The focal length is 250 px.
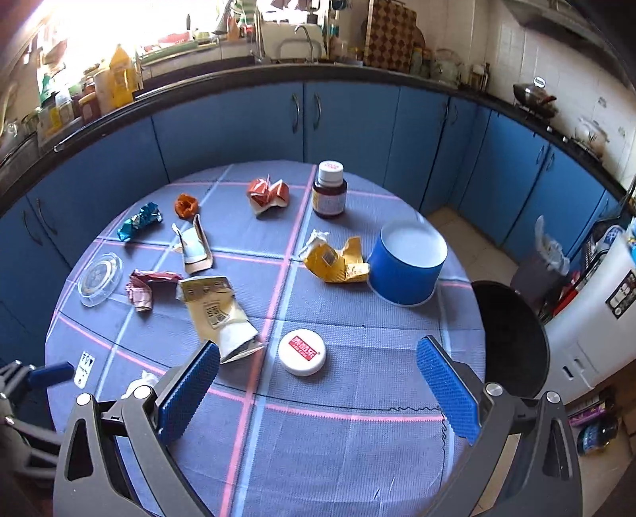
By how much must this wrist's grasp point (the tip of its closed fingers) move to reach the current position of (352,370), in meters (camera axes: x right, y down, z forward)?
(0.028, 0.048, 0.062)

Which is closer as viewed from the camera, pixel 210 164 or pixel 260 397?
pixel 260 397

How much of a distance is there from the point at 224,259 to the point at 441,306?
0.809ft

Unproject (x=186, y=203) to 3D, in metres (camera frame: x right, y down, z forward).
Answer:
(-0.203, -0.104, 0.330)

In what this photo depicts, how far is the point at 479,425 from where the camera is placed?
53mm

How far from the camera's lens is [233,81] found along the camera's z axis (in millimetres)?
394

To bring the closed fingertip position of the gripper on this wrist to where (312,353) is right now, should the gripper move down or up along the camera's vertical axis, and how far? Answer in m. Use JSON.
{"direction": "down", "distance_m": 0.031}

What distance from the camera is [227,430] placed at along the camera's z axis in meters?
0.154

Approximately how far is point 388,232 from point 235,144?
0.468 m

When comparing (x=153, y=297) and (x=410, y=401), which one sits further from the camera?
(x=153, y=297)

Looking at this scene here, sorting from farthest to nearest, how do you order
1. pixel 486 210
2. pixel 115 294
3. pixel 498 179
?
1. pixel 486 210
2. pixel 498 179
3. pixel 115 294

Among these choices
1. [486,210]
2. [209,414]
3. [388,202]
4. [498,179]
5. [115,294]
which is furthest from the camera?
[486,210]

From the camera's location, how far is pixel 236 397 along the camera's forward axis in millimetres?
172

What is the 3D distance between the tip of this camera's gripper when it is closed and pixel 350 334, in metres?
0.091

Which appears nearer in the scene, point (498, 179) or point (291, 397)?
point (291, 397)

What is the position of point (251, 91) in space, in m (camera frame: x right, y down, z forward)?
(-0.150, -0.407, 0.433)

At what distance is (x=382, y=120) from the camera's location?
2.262ft

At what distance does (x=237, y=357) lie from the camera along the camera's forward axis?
0.608ft

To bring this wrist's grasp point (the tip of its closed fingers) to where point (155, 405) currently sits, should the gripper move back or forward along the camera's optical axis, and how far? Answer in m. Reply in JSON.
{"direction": "back", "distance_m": 0.070}

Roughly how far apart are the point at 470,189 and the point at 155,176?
1.532m

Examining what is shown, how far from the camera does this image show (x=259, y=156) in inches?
22.41

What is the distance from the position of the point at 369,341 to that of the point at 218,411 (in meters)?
0.144

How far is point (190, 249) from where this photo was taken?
0.905 feet

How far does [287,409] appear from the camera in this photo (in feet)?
0.554

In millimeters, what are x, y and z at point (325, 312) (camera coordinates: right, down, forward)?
(7, 40, 228)

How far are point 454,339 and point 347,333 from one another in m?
0.109

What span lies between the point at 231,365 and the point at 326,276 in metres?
0.126
